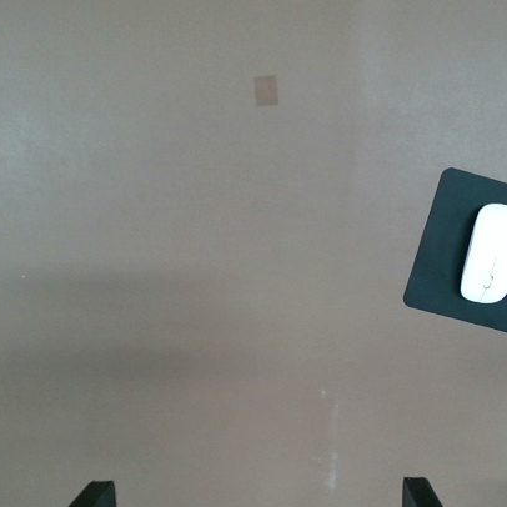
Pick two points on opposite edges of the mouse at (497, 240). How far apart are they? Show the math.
Physical span: about 11.0 cm
Endpoints: (482, 302), (506, 204)
Span in pixels = sqrt((506 - 482)^2 + (302 - 204)^2) = 101 px
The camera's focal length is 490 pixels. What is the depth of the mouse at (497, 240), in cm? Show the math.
Depth = focal length * physical span / span in pixels = 490 * 11.0 / 101 = 53.4 cm
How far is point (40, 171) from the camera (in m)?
0.527
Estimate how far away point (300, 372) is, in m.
0.583
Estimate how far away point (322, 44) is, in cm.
50.1
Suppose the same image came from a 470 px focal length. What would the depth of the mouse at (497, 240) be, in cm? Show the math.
Depth = focal length * physical span / span in pixels = 470 * 11.0 / 101 = 51.2 cm
